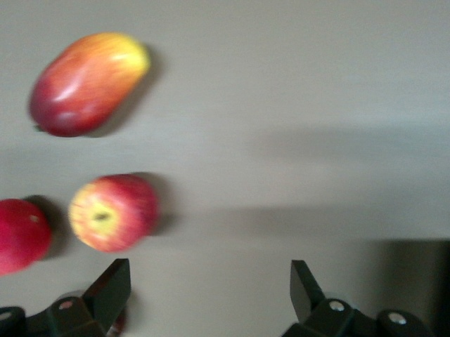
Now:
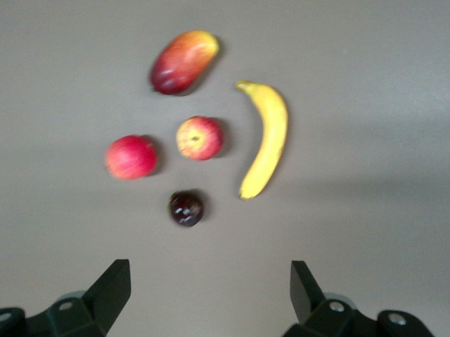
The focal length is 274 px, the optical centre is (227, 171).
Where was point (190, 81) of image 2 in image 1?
[102, 116]
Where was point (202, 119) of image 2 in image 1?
[113, 182]
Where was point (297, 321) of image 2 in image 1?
on the gripper
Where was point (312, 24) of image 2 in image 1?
[300, 34]
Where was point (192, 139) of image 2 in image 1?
[95, 218]
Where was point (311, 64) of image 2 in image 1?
[298, 94]
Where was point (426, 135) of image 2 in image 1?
out of view
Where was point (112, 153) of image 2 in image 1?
out of view
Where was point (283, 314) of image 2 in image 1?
out of view
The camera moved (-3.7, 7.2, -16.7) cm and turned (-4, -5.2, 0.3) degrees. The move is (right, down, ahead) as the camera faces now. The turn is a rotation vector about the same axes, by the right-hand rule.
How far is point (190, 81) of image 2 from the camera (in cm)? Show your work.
Same point in image 1: (102, 116)
Lens distortion: small
With the camera's turn undone = (102, 116) rotated by (4, 5.2, -0.3) degrees = (129, 99)
Shift in x = 129 - 190 = -61 px
Pixels from centre = 129 - 227 = -98 px
Depth = (focal length × move right - pixels from centre × move ahead) / shift = (274 × (-3.7) - (-98) × (-16.7)) / (-61) = (-1013.8 - 1636.6) / (-61) = -2650.4 / (-61) = 43.4 cm
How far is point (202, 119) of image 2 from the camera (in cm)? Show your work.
Same point in image 1: (113, 182)
Lens distortion: small
With the camera's turn undone = (113, 182) rotated by (4, 5.2, -0.3) degrees = (141, 163)
Shift in x = 141 - 202 = -61 px
Pixels from centre = 141 - 227 = -86 px
Depth = (focal length × move right - pixels from centre × move ahead) / shift = (274 × (-3.7) - (-86) × (-16.7)) / (-61) = (-1013.8 - 1436.2) / (-61) = -2450 / (-61) = 40.2 cm
